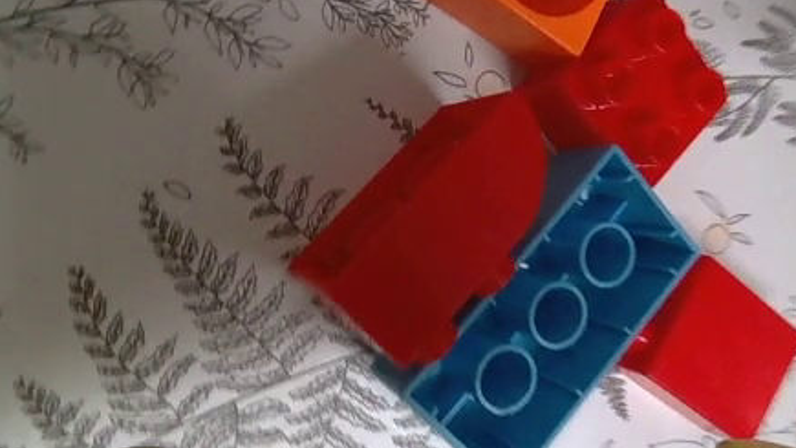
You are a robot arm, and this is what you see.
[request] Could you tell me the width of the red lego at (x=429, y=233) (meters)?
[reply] I'd put it at 0.046 meters.
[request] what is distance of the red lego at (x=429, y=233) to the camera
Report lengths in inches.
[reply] Around 4.6 inches.
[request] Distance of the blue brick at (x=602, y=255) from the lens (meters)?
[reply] Estimated at 0.147 meters.
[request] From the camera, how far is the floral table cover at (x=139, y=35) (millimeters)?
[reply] The floral table cover at (x=139, y=35) sits about 128 millimeters away.
